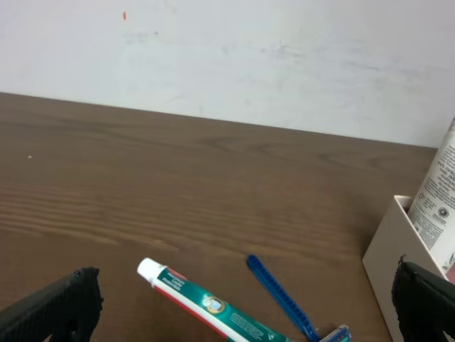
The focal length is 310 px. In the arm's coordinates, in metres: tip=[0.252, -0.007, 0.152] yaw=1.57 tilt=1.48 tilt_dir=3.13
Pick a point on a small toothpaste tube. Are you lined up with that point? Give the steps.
Small toothpaste tube: at (235, 326)
Where the gripper would land if lowered vertically: below the image
Error right in the image ≈ 0.020 m
Error up in the image ≈ 0.080 m
Image right, in the arm's axes = (cos(yaw), sin(yaw)) = (cos(1.57), sin(1.57)) = (0.001, 1.000)
Image up, in the arm's axes = (-sin(yaw), cos(yaw)) = (-1.000, 0.001)
Move = error right × image right + error up × image up = 0.020 × (0.001, 1.000) + 0.080 × (-1.000, 0.001) = (-0.080, 0.020) m
New position = tip + move = (0.252, -0.007) + (-0.080, 0.020) = (0.172, 0.013) m
Length of the move = √((-0.080)² + 0.020²) = 0.082 m
Lined up (within 0.02 m)? 0.082 ≥ 0.02, so no
